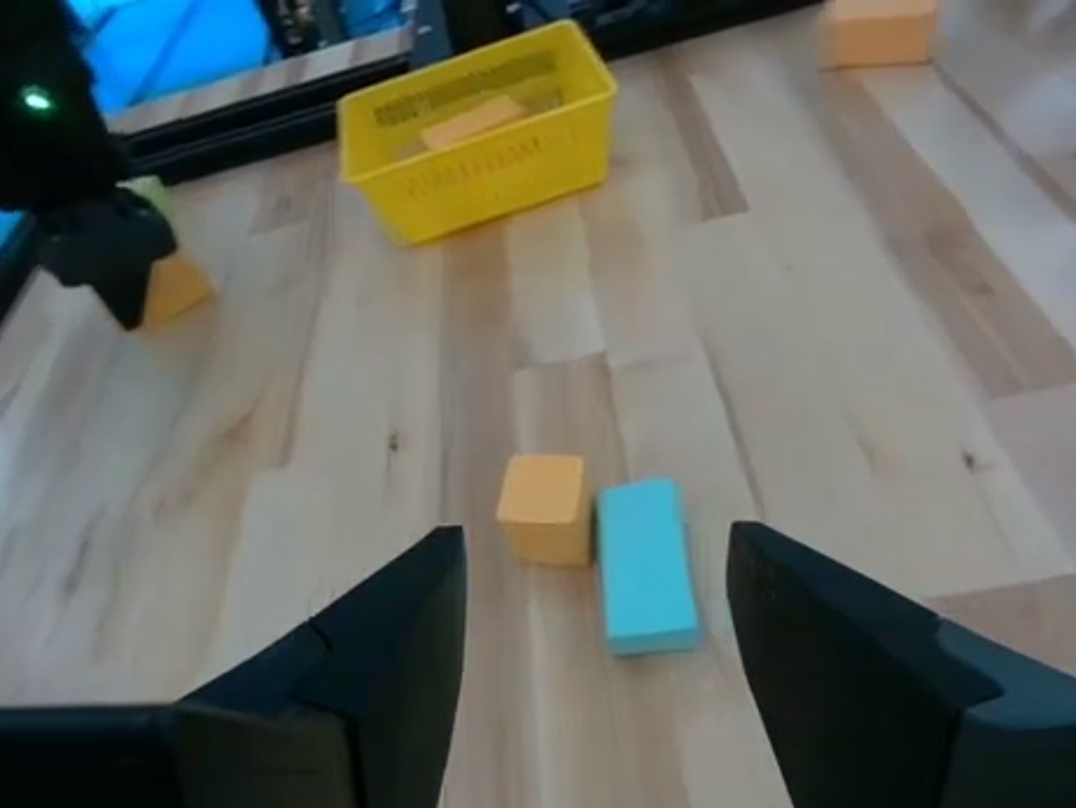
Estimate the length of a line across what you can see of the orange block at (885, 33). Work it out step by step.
Real size ≈ 6.1 cm
Opposite edges: (822, 33), (934, 33)
Apparent size = 934 - 822 = 112 px
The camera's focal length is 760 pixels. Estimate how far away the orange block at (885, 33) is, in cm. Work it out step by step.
Distance = focal length * real size / apparent size = 760 * 6.1 / 112 = 41.4 cm
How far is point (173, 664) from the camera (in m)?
0.297
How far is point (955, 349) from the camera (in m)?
0.303
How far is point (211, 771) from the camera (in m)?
0.039
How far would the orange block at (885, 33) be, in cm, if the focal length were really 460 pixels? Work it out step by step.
Distance = focal length * real size / apparent size = 460 * 6.1 / 112 = 25.1 cm
